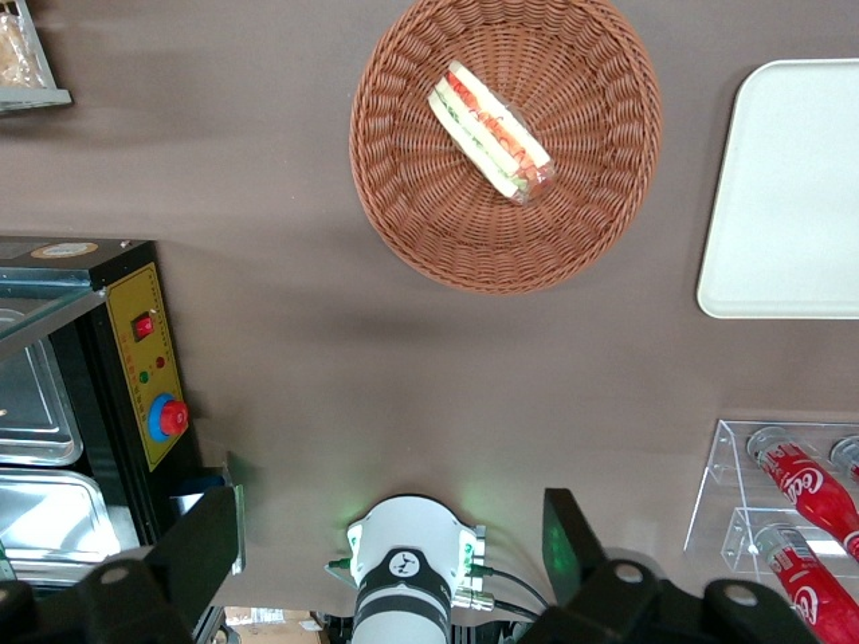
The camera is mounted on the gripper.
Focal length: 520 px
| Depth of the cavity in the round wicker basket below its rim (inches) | 2 inches |
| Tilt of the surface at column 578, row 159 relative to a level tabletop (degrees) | 3° |
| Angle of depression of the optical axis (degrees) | 66° |
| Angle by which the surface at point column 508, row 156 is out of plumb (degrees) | 50° |
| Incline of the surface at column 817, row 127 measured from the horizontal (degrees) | 0° |
